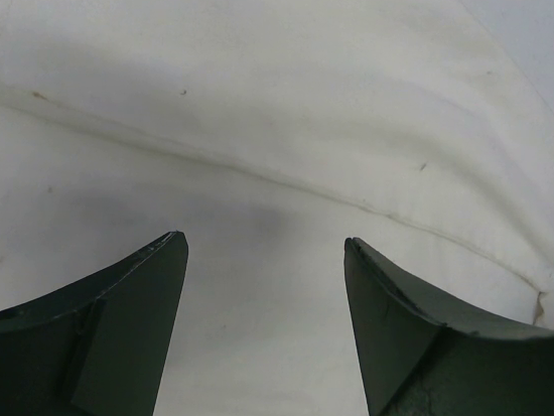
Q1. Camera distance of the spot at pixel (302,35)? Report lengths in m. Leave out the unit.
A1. 0.180

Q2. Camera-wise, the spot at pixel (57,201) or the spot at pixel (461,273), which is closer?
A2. spot at pixel (57,201)

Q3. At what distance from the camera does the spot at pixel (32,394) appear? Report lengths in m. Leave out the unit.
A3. 0.062

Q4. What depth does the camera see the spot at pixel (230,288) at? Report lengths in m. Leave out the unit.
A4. 0.192

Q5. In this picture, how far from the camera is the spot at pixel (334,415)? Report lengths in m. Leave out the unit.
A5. 0.245

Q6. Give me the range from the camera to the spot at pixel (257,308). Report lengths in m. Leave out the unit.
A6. 0.202

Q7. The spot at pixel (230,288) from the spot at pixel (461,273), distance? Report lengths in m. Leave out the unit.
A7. 0.169

